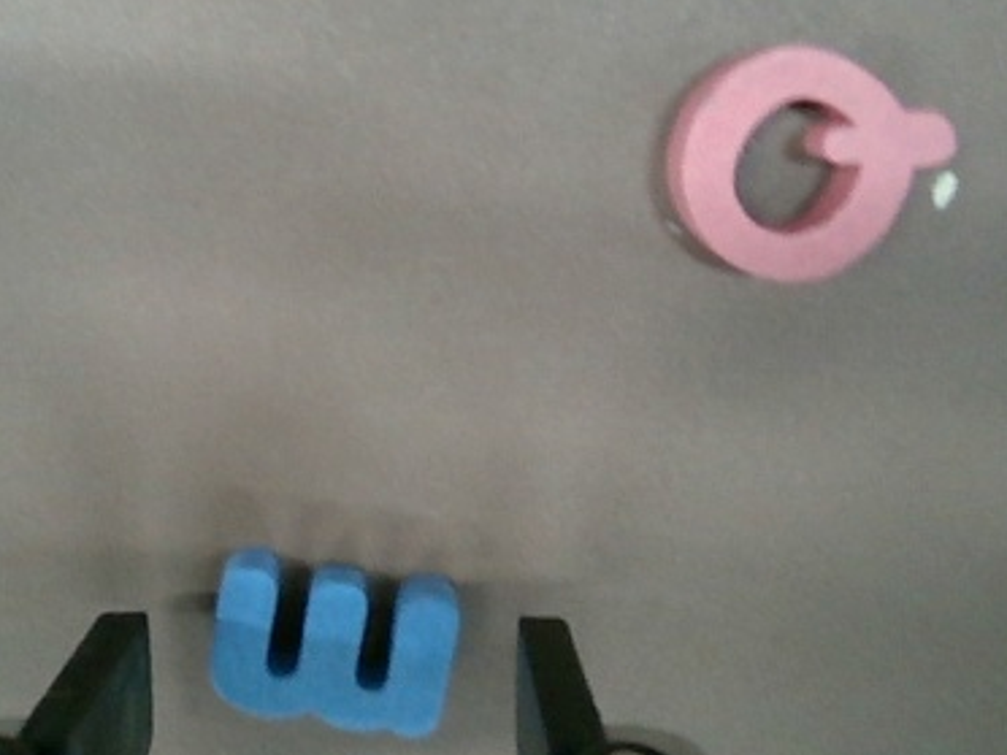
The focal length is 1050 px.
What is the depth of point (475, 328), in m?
0.155
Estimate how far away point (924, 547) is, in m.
0.165
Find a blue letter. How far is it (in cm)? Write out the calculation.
Location: (328, 639)
Endpoints: (323, 717), (345, 570)
Apparent size = √((345 − 323)² + (717 − 570)²) = 149 px
Actual size ≈ 2.2 cm
Depth = focal length × actual size / apparent size = 1050 × 2.2 / 149 = 15.5 cm
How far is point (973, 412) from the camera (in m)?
0.160
